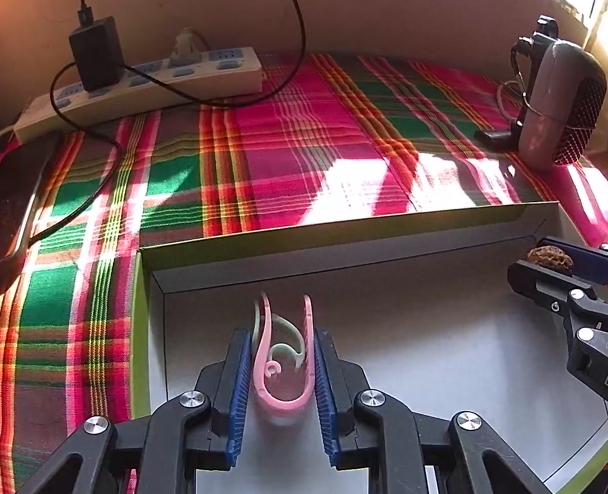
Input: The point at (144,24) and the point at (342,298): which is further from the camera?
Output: The point at (144,24) is the farther one.
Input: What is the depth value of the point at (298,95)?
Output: Close to 26.7 cm.
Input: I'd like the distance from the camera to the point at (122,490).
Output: Close to 5.1 cm.
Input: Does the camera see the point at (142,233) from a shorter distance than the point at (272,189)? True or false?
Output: true
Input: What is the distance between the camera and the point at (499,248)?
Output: The point at (499,248) sits about 17.2 cm away.
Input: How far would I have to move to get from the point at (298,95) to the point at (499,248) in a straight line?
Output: My estimate is 20.8 cm.
